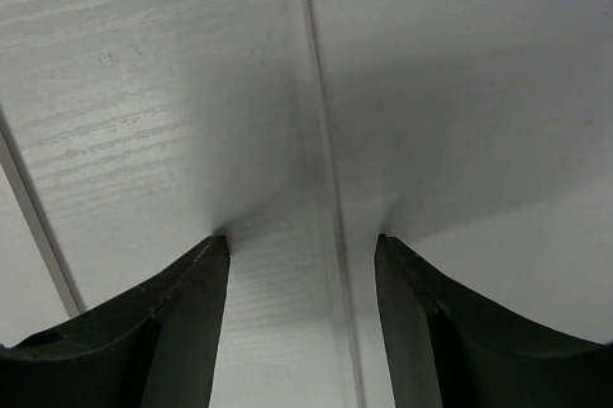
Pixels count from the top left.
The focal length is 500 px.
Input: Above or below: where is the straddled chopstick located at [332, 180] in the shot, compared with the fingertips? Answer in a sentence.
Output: The straddled chopstick located at [332, 180] appears above the fingertips in the shot.
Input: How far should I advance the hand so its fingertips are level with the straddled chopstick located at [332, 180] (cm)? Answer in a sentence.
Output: The remaining forward travel before the fingers are even with the straddled chopstick located at [332, 180] is 0.6cm.
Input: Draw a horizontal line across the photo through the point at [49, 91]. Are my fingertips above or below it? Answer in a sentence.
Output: In the photo, the fingertips are below the point at [49, 91].
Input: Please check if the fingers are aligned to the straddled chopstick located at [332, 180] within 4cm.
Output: Yes.
